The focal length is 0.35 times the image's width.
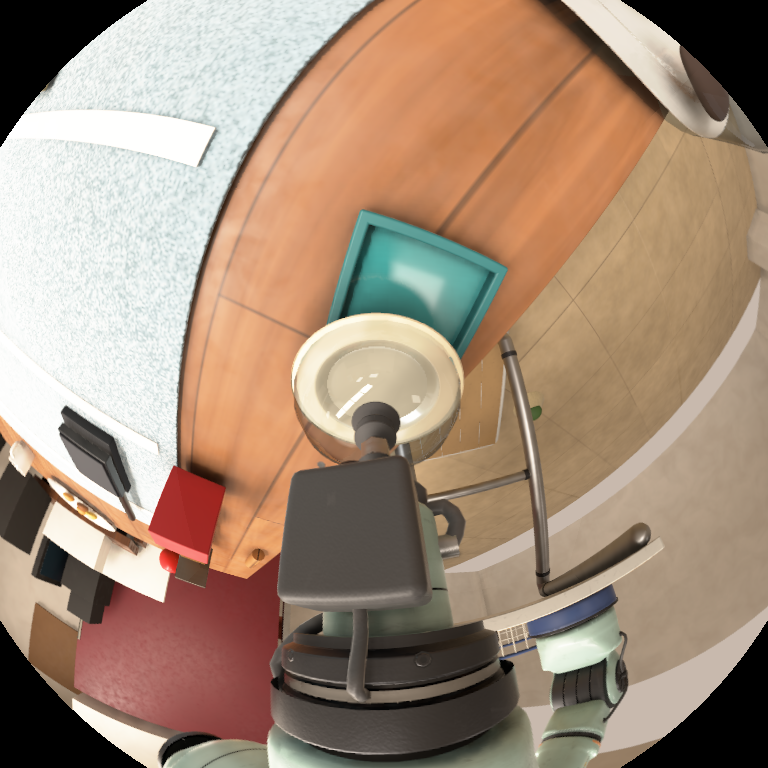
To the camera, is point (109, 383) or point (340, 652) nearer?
point (340, 652)

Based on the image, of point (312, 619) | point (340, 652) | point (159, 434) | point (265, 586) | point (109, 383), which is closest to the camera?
point (340, 652)

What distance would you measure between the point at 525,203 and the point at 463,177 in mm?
51

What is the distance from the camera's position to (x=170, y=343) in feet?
0.609

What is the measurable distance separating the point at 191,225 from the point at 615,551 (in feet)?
2.444

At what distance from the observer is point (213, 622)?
1.195 m

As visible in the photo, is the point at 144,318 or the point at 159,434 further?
the point at 159,434

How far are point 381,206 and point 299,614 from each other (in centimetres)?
372.8

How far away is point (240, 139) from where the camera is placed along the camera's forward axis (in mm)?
103

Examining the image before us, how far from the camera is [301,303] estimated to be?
187 mm

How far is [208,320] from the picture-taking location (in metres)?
0.186

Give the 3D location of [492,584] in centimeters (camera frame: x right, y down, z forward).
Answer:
(200.1, 369.8, 377.7)

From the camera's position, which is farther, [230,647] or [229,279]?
[230,647]

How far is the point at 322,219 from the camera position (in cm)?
15.2

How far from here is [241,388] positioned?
0.230 meters

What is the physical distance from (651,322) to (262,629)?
3.489 metres

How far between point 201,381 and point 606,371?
1.833m

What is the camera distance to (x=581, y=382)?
4.219 ft

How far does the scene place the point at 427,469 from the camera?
163.7 centimetres

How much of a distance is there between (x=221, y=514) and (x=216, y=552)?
360mm

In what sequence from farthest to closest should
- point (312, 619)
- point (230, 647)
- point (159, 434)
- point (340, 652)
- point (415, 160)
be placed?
point (230, 647) > point (159, 434) > point (415, 160) > point (312, 619) > point (340, 652)

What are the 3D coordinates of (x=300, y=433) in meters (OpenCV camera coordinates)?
(-0.087, 0.052, 0.271)

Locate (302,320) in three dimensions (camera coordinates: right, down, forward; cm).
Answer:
(-6.2, -4.8, 19.6)
